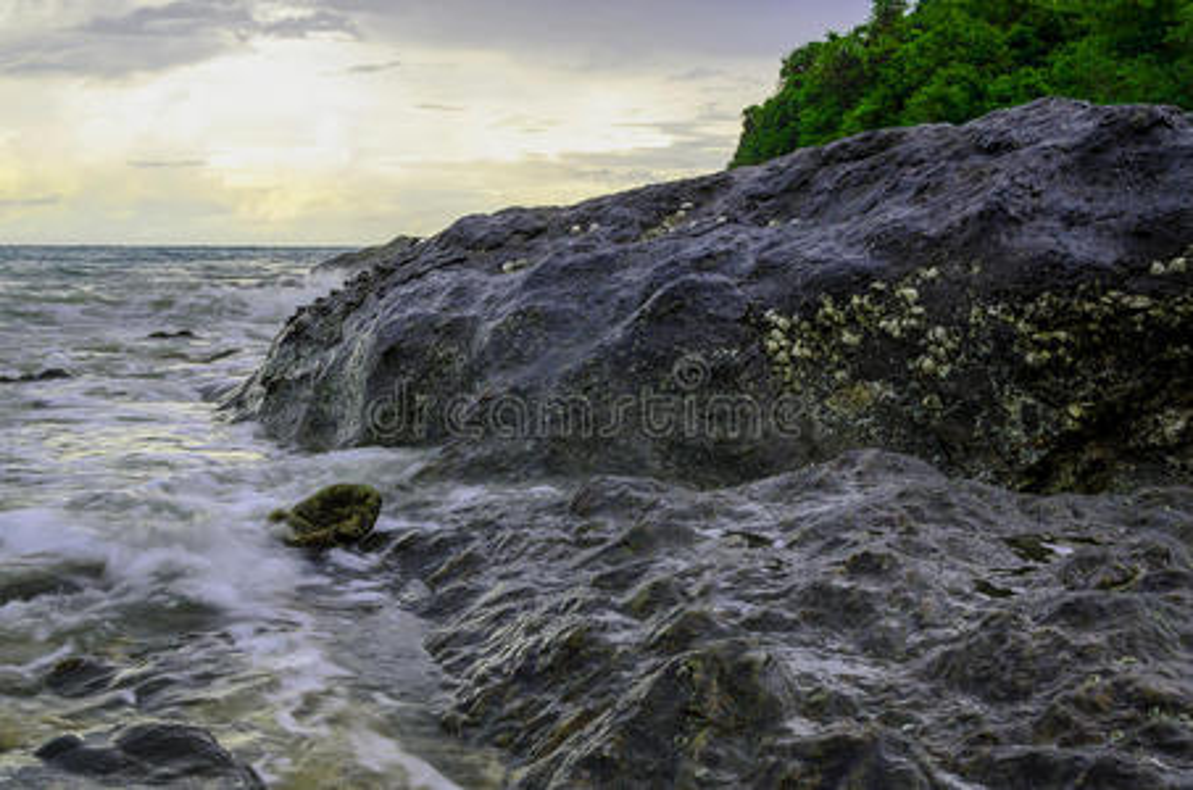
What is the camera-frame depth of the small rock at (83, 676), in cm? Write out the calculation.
Opposite edges: (44, 677), (114, 677)
Real size across the line of sight ≈ 18.6 cm
Apparent size = 114 − 44 = 70 px
Focal length ≈ 950 px
Depth = focal length × real size ÷ apparent size = 950 × 18.6 ÷ 70 = 252.4 cm
